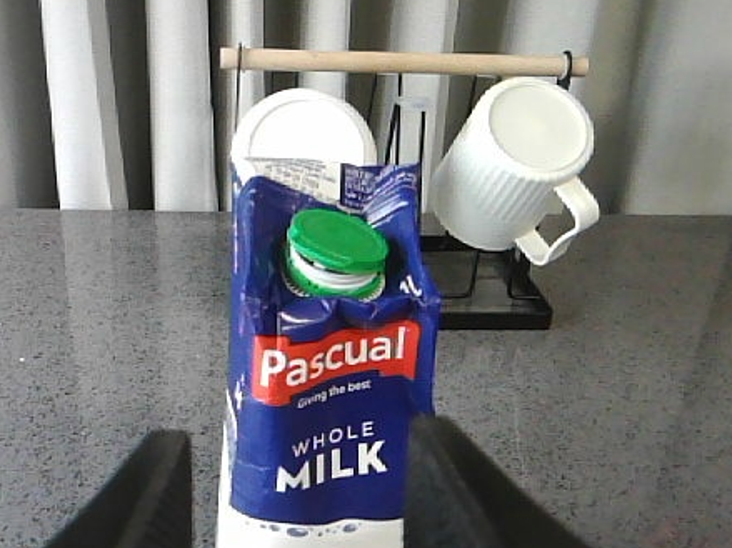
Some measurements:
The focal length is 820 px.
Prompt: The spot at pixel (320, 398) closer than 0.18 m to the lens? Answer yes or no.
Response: no

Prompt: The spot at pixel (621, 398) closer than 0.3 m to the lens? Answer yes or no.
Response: no

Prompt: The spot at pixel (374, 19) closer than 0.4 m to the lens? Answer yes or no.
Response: no

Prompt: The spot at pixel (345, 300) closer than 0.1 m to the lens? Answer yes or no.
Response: no

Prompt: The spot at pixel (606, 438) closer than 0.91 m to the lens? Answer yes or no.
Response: yes

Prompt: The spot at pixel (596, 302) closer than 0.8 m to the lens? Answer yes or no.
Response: yes

